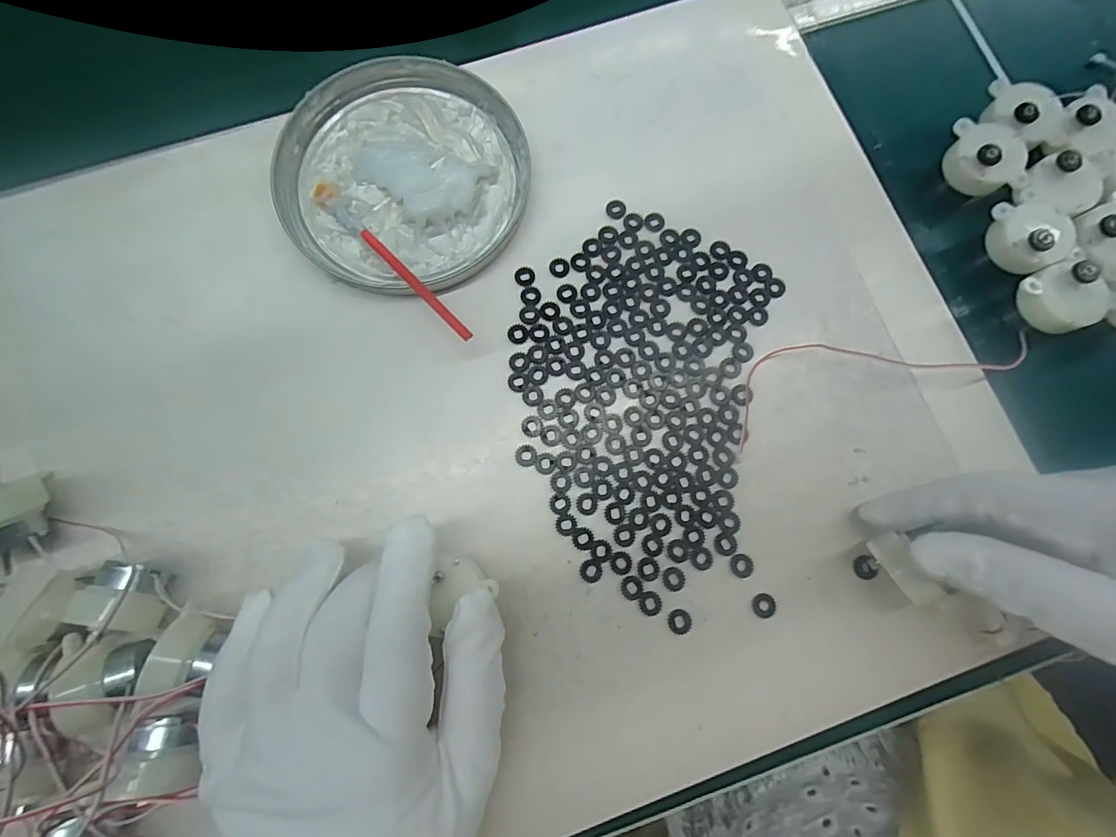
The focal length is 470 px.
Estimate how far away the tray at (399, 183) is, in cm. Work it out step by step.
Opposite edges: (271, 175), (531, 175)
True span across the view ≈ 13.9 cm
Apparent span = 531 − 271 = 260 px
Depth = focal length × true span ÷ apparent span = 470 × 13.9 ÷ 260 = 25.1 cm
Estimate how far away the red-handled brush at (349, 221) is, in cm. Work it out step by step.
Opposite edges: (316, 185), (470, 339)
True span across the view ≈ 10.9 cm
Apparent span = √((470 − 316)² + (339 − 185)²) = 218 px
Depth = focal length × true span ÷ apparent span = 470 × 10.9 ÷ 218 = 23.5 cm
